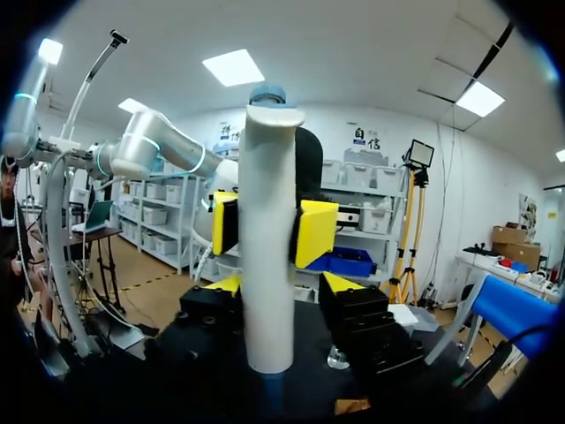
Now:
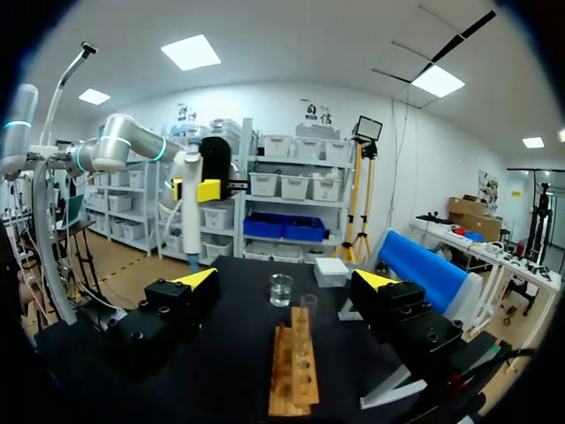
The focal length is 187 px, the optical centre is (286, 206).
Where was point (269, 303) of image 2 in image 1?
[325, 363]
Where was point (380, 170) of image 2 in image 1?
[429, 200]
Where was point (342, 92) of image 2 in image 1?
[388, 115]
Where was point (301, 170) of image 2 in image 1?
[350, 198]
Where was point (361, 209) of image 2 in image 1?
[411, 242]
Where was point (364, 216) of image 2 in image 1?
[413, 250]
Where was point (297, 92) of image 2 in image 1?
[344, 115]
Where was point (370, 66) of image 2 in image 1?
[415, 86]
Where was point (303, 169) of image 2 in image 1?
[352, 197]
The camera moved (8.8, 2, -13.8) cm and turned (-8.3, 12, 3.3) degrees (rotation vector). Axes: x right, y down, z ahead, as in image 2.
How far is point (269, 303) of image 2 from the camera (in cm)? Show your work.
Same point in image 1: (325, 363)
Lens distortion: too large to triangulate
Depth by eye ≈ 50.2 cm
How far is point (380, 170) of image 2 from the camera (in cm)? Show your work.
Same point in image 1: (429, 200)
Lens distortion: too large to triangulate
Depth by eye ≈ 234.5 cm
